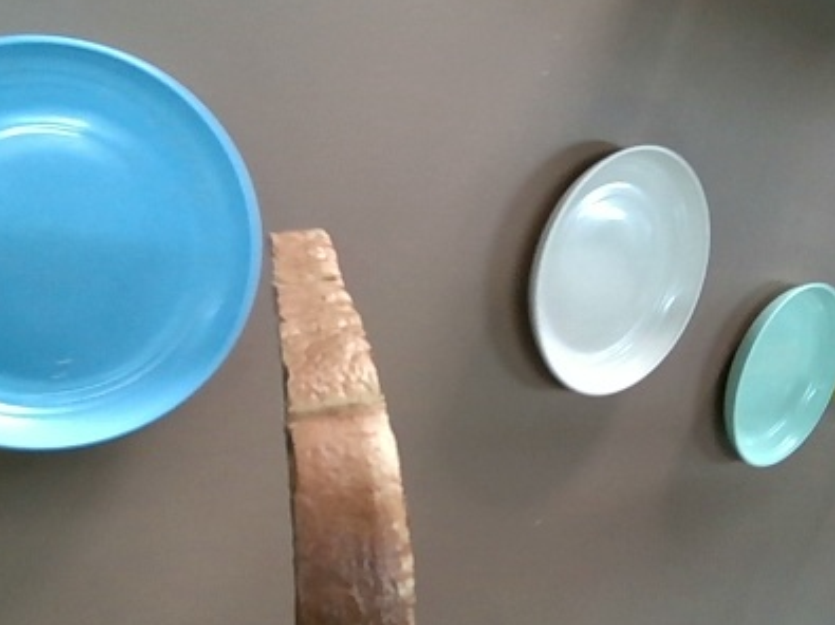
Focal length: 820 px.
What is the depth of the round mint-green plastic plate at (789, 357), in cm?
85.0
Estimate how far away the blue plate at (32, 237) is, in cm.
38.8
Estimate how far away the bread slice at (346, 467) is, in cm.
12.9
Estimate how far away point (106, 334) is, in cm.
43.3
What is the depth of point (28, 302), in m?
0.407
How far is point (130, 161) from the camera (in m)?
0.414
